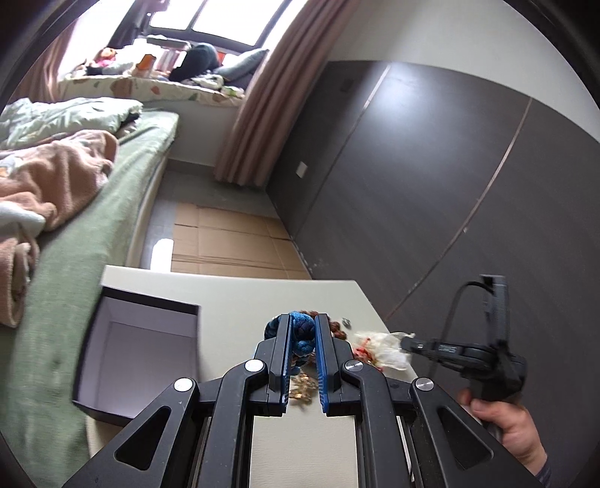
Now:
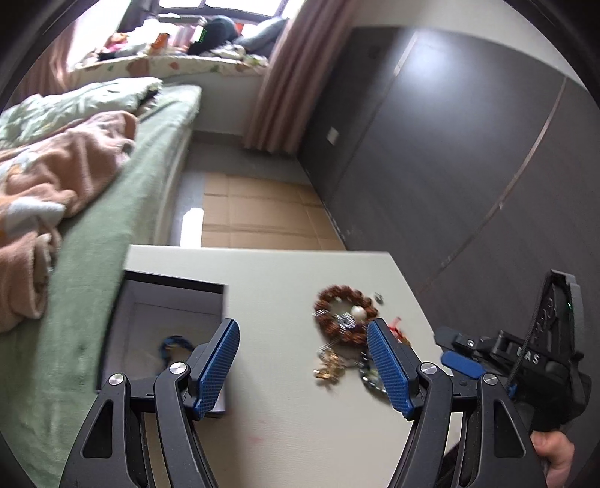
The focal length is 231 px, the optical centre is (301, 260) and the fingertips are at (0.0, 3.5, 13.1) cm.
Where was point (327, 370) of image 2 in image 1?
[299, 391]
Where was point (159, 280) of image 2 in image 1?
[136, 298]
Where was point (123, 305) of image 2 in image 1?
[100, 321]
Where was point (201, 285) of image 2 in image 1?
[176, 305]
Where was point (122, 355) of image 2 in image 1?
[98, 372]
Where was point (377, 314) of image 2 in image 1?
[345, 337]
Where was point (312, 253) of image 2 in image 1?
[280, 281]
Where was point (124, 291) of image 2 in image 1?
[101, 308]
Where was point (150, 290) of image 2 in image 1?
[127, 308]
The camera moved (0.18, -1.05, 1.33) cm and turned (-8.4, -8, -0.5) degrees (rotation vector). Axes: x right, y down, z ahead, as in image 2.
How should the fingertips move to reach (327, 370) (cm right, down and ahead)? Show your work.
Match in image 1: (299, 391)
Lens distortion: too large to triangulate
Depth by eye ≈ 23.3 cm
Right of the camera ≈ 2.8 cm
Down from the camera ≈ 12.1 cm
Offset = (right, down, depth) - fingertips = (2.8, 12.1, 23.3) - (0.0, 3.5, 13.1) = (2.8, 8.6, 10.2) cm
If I closed now, would that point be between the fingertips? no
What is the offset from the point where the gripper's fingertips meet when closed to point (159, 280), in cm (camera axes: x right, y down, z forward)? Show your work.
Match in image 1: (136, 298)
Lens distortion: too large to triangulate
Depth by eye ≈ 18.0 cm
Right of the camera ≈ -12.9 cm
Down from the camera ≈ 1.8 cm
Offset = (right, down, depth) - fingertips = (-12.9, 1.8, 18.0) - (0.0, 3.5, 13.1) = (-12.9, -1.7, 4.9) cm
If I closed now, would that point be between the fingertips? no
